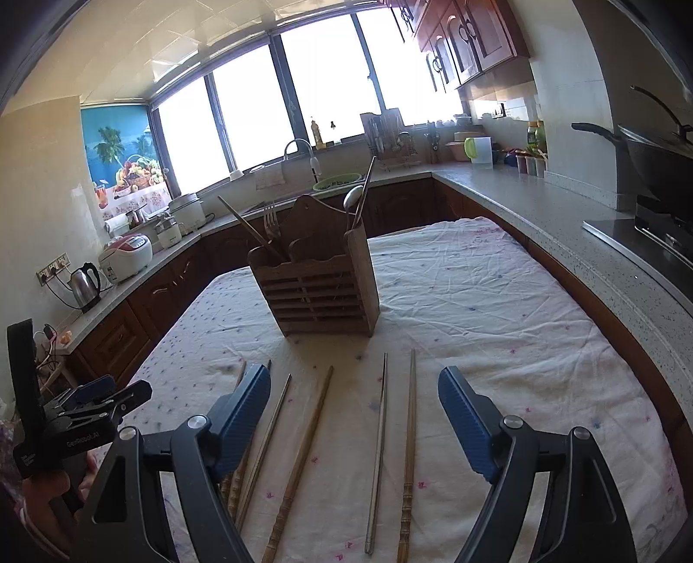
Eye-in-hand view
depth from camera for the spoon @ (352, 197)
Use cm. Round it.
32 centimeters
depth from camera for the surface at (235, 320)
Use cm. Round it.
48 centimeters
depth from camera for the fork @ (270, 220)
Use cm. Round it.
37 centimeters
